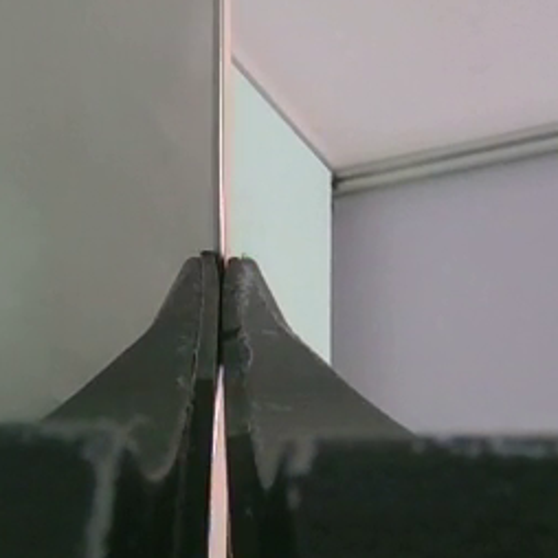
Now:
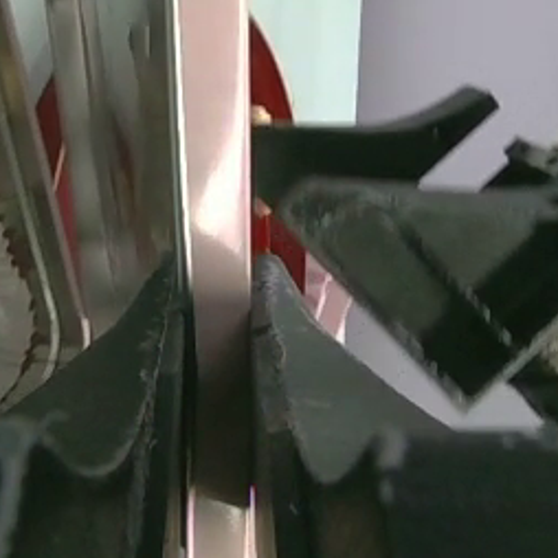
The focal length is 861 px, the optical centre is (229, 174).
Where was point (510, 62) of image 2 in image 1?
[457, 285]
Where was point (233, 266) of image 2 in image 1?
moved
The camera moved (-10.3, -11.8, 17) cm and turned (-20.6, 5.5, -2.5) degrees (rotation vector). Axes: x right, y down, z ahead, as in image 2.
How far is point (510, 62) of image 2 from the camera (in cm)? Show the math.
Match in image 1: (457, 285)
Lens distortion: small
Corrected for the turn = (457, 285) rotated by (20.6, -5.5, 2.5) degrees = (375, -20)
Disparity in x = 375 − 510 = -135 px
Pixels from centre = 375 − 229 = 146 px
Depth = (focal length × move right − pixels from centre × move ahead) ÷ disparity = (861 × (-10.3) − 146 × 17) ÷ (-135) = (-8868.3 − 2482) ÷ (-135) = -11350.3 ÷ (-135) = 84.1 cm
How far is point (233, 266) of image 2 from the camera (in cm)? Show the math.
Match in image 1: it moved, so can't triangulate
Depth ≈ 11.9 cm
